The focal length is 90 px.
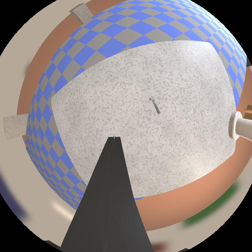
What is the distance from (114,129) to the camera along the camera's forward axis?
18.3cm

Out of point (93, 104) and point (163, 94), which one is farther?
point (93, 104)

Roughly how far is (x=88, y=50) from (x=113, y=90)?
0.147 m

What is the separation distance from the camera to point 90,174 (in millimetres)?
220

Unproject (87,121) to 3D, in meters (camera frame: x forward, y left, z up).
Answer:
(0.190, 0.089, 0.010)

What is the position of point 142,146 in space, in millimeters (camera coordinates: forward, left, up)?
(180, -35, -44)

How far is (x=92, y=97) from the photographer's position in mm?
177

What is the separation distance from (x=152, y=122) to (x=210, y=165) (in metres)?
0.243

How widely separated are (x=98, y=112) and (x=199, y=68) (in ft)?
0.868

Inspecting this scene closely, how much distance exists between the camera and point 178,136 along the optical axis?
0.537ft

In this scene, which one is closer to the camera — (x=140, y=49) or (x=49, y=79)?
(x=140, y=49)

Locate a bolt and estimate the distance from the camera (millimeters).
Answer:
[155,104], 154 millimeters

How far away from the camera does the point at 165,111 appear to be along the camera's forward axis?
16.0 centimetres

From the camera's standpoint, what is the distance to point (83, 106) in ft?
0.606

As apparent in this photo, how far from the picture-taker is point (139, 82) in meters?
0.157

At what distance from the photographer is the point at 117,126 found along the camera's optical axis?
180 millimetres

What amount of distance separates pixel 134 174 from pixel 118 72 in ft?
0.772
